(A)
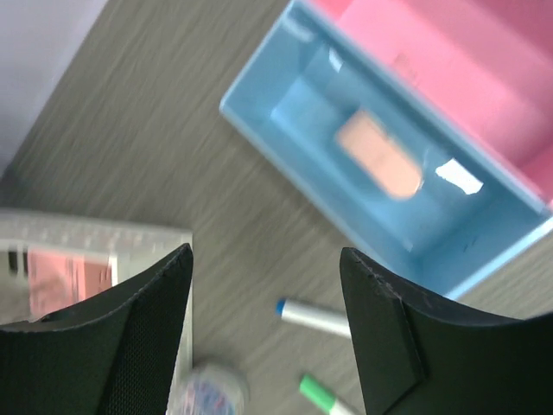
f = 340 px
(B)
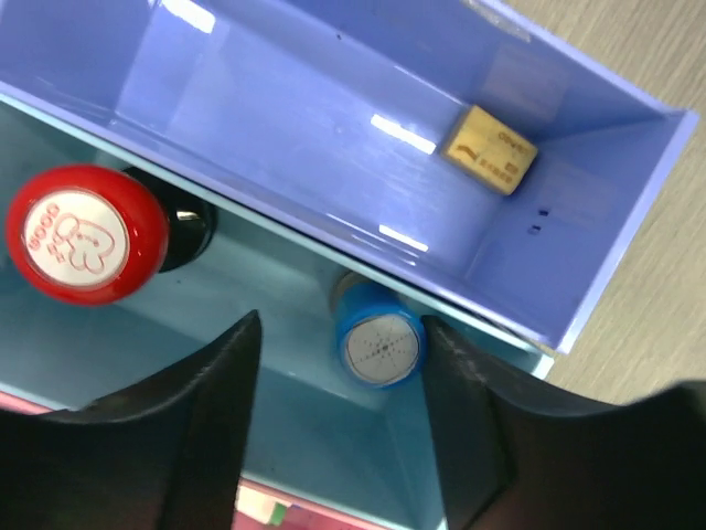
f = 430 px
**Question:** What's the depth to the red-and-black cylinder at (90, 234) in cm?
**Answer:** 10.4cm

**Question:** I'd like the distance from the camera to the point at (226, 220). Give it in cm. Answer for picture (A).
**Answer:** 29.0cm

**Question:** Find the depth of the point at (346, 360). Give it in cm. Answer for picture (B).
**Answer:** 12.8cm

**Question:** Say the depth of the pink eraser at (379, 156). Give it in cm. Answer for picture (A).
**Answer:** 20.2cm

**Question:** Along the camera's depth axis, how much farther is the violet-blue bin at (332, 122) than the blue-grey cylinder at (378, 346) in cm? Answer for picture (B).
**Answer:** 4.7cm

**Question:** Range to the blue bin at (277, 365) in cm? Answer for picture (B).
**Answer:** 19.6cm

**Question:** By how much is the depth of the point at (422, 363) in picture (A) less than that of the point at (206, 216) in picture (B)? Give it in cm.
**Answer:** 9.1cm

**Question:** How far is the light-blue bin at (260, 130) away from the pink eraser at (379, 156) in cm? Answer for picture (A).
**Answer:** 7.5cm

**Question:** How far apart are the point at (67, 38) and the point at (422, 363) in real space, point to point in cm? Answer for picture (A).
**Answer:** 38.8cm

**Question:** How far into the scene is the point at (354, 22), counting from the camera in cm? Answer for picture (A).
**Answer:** 23.6cm

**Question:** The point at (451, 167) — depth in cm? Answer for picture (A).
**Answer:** 22.7cm

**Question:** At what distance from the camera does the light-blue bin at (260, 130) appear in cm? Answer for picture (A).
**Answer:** 21.3cm

